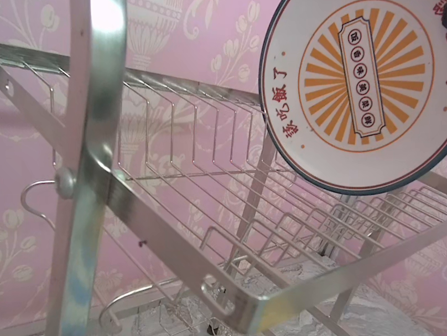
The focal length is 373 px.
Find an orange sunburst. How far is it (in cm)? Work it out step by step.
Position in the image: (364, 67)
Edges: (308, 47), (422, 103)
Size in the image = √((422 − 308)² + (103 − 47)²) = 127 px
Actual size ≈ 11.7 cm
Depth = focal length × actual size ÷ size in the image = 373 × 11.7 ÷ 127 = 34.4 cm
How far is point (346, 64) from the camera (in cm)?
34.9
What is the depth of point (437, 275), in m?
0.81
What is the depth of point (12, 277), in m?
0.46
